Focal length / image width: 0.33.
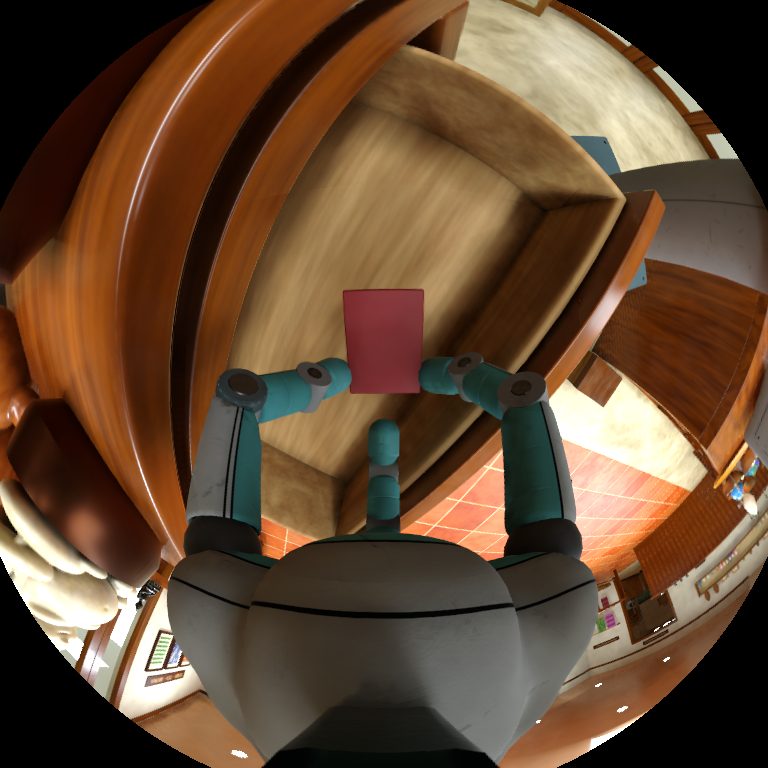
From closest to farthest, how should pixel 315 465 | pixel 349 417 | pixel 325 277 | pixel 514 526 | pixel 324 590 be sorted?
1. pixel 324 590
2. pixel 514 526
3. pixel 325 277
4. pixel 349 417
5. pixel 315 465

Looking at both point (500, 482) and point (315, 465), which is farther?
point (500, 482)

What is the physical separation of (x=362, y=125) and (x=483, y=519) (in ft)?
6.01

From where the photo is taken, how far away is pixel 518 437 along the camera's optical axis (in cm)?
7.5

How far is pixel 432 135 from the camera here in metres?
0.16

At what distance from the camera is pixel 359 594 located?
20mm

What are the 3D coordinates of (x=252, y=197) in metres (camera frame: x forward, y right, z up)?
(0.068, -0.049, 0.070)

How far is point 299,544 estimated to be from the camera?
1.79 meters

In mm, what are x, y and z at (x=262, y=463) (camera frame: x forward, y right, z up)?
(318, -172, -112)

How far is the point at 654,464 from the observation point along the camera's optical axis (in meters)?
1.17

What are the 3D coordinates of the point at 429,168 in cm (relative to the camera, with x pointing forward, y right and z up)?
(17.6, 4.3, 20.3)

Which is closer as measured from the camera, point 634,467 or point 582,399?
point 582,399

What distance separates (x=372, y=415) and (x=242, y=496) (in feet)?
0.83

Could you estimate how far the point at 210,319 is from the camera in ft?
0.30

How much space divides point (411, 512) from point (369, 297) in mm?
166

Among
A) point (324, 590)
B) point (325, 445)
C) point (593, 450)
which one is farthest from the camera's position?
point (593, 450)

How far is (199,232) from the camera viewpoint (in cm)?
6.7

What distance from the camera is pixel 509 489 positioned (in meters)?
0.07

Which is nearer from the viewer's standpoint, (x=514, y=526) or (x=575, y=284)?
(x=514, y=526)

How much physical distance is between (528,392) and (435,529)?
173.3cm

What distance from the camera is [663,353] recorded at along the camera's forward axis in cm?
46.8

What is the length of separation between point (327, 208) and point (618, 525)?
3.44 meters

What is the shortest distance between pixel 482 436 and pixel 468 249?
17.4 cm
